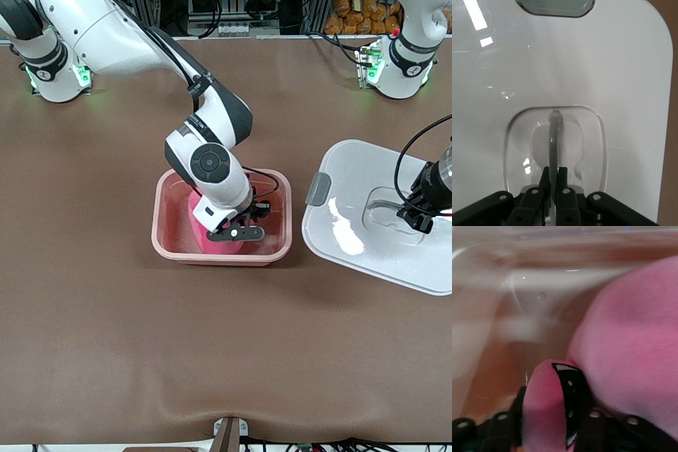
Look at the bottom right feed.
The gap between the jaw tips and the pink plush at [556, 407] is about 0.050 meters.
